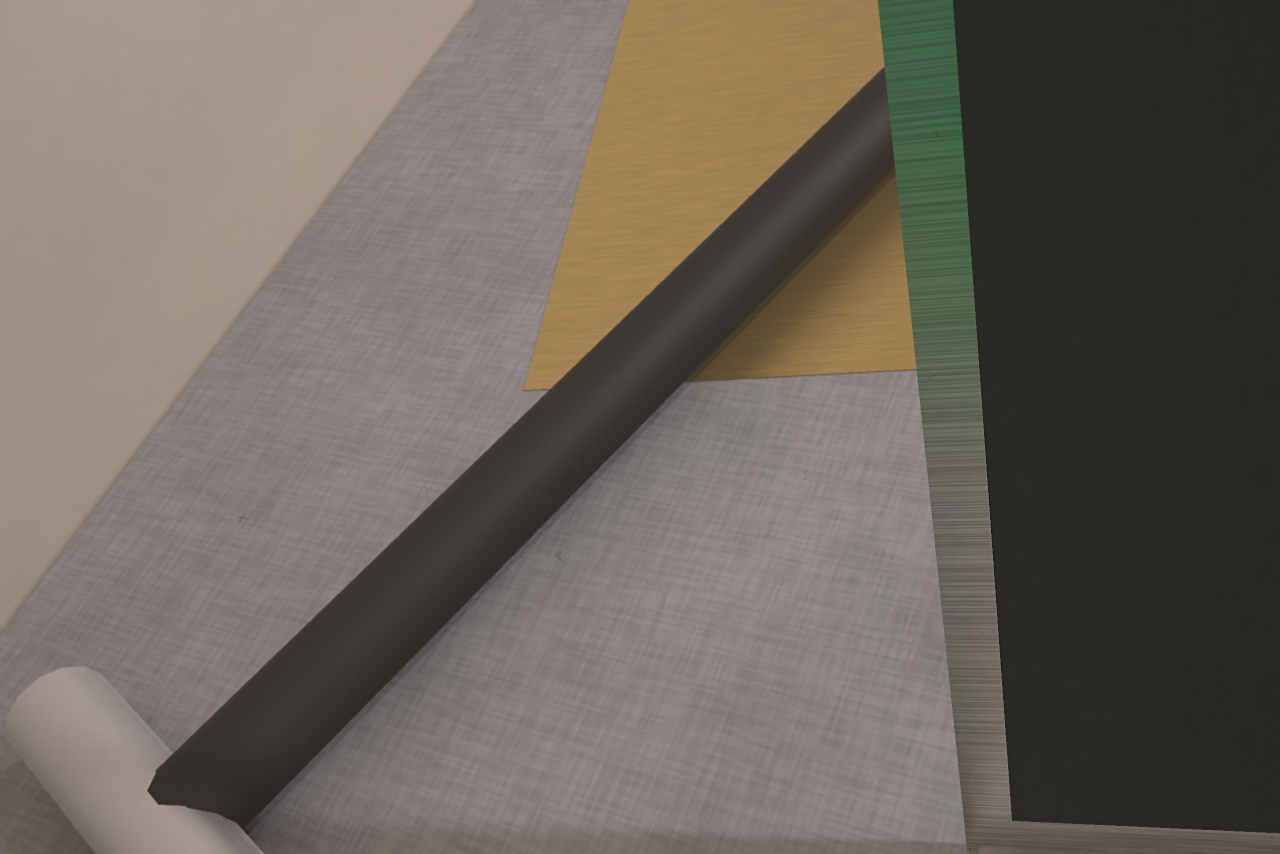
Quick one: depth of point <674, 828>? No need to be exact.
Answer: around 29 cm
Quick one: depth of point <1003, 719>? No need to be exact.
Answer: around 23 cm
Quick one: depth of point <355, 83>? No need to be exact.
Answer: around 58 cm
Quick one: depth of point <832, 143>? No need to be exact.
Answer: around 38 cm
Quick one: depth of point <979, 521>? No need to be exact.
Answer: around 21 cm
Quick one: depth of point <792, 184>? No need to be exact.
Answer: around 37 cm
